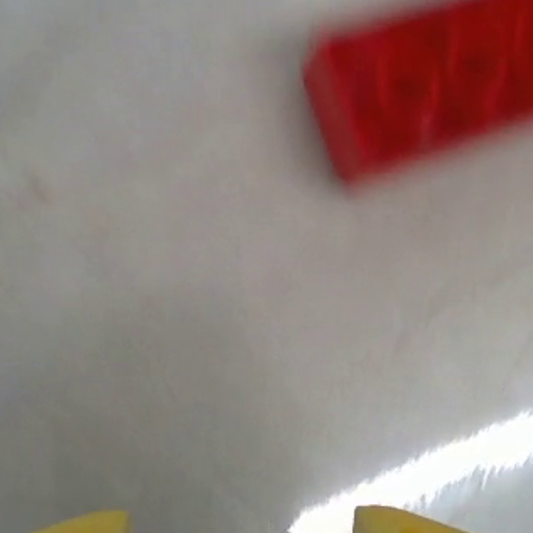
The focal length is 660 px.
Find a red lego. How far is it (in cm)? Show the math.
Pixel: (432, 76)
Endpoints: (438, 4), (483, 131)
Apparent size = √((483 − 438)² + (131 − 4)²) = 135 px
Real size ≈ 2.9 cm
Depth = focal length × real size ÷ apparent size = 660 × 2.9 ÷ 135 = 14.2 cm
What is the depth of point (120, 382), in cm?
15.0
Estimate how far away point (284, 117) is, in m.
0.16
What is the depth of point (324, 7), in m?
0.16
